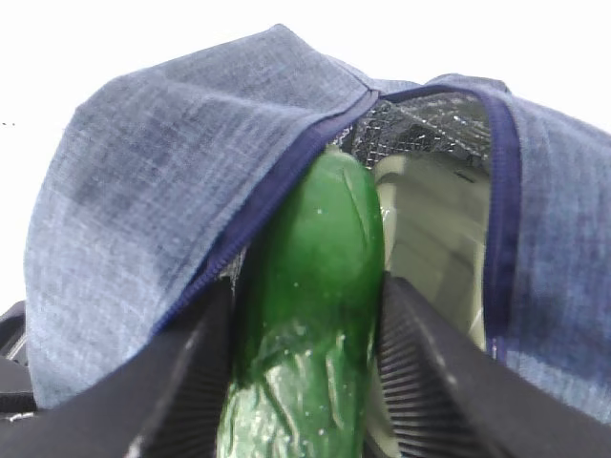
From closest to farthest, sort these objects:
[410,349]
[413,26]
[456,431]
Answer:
[456,431], [410,349], [413,26]

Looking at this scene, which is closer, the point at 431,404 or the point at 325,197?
the point at 431,404

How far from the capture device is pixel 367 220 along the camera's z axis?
10.4 cm

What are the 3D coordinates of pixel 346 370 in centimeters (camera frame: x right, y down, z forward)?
(0.8, 3.5, 10.3)

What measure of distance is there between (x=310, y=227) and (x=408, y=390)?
0.124ft

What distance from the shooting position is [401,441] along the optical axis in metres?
0.097

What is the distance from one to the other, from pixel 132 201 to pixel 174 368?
38mm

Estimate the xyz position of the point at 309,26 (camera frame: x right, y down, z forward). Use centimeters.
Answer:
(0.1, -13.9, 35.4)

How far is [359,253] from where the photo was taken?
10.2 cm

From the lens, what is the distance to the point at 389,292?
107 millimetres

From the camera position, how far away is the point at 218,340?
0.319ft

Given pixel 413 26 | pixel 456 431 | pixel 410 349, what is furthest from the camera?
pixel 413 26

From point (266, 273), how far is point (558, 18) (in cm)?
20.2

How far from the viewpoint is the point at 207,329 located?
0.092 meters

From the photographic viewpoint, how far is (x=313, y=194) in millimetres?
102

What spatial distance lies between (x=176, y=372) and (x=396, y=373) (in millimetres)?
46

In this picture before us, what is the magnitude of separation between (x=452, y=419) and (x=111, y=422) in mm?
47

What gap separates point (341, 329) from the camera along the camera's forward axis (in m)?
0.102

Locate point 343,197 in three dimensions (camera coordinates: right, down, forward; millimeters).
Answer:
(8, -3, 103)

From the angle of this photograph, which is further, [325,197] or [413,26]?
[413,26]

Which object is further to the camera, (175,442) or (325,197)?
(325,197)

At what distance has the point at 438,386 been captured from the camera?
0.074m

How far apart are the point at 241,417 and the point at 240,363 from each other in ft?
0.037
